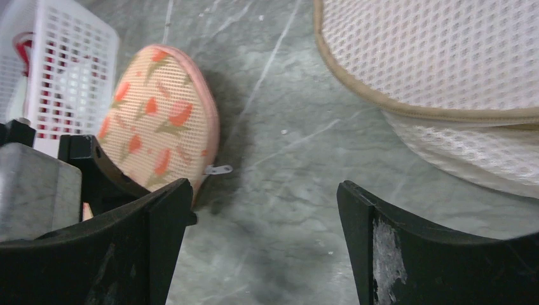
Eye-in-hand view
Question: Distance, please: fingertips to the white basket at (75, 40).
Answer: approx. 0.368 meters

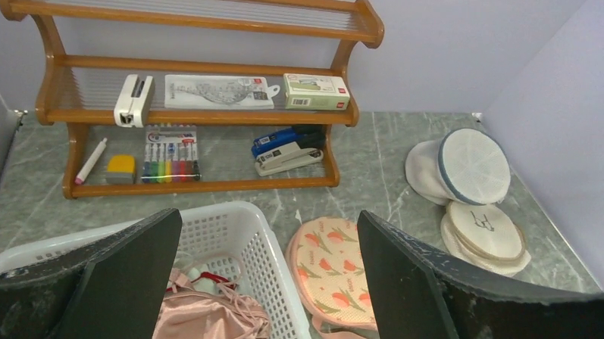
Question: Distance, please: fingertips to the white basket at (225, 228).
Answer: approx. 0.375 meters

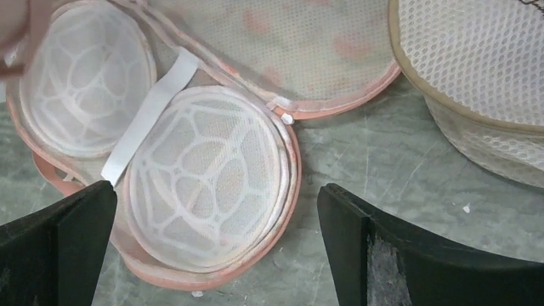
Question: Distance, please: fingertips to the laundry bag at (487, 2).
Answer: approx. 0.205 meters

